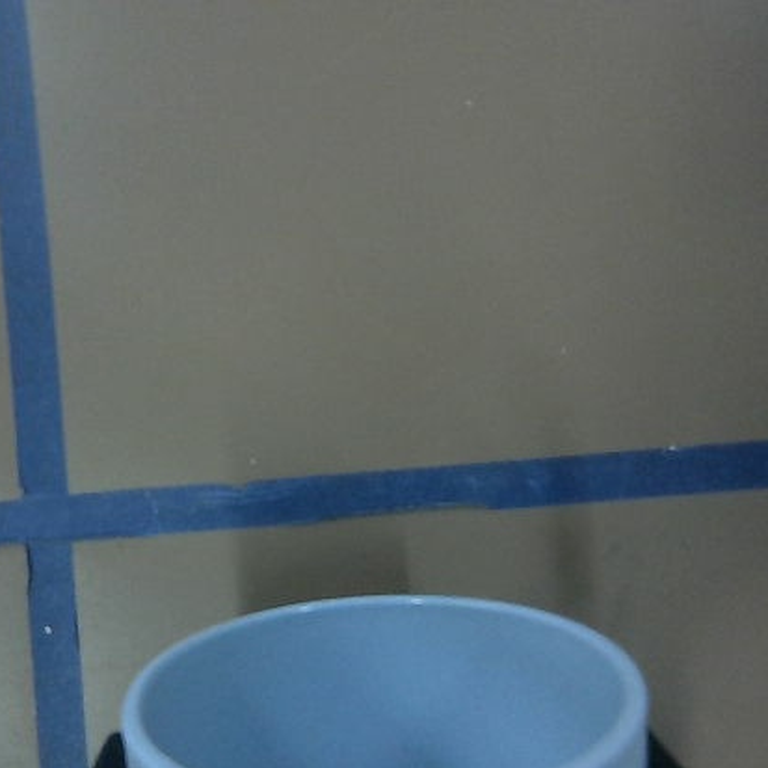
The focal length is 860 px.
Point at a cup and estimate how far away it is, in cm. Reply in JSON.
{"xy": [370, 742], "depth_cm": 17.7}
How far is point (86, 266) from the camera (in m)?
0.180
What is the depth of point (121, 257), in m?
0.180
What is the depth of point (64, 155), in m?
0.180
